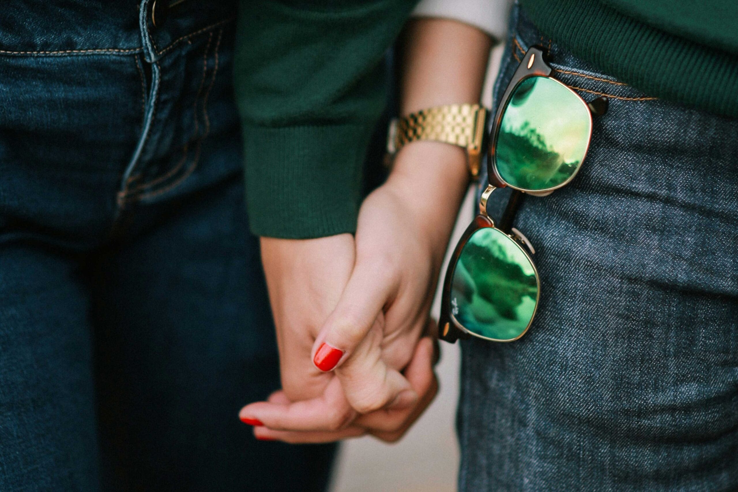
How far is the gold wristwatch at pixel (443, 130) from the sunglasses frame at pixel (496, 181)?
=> Roughly 6.0 centimetres.
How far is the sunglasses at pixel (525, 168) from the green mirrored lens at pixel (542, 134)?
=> Roughly 1.8 centimetres.
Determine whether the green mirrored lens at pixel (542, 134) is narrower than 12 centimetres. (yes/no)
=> Yes.
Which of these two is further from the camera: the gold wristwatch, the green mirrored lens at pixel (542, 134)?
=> The gold wristwatch.
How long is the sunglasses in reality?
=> Roughly 13.5 centimetres.
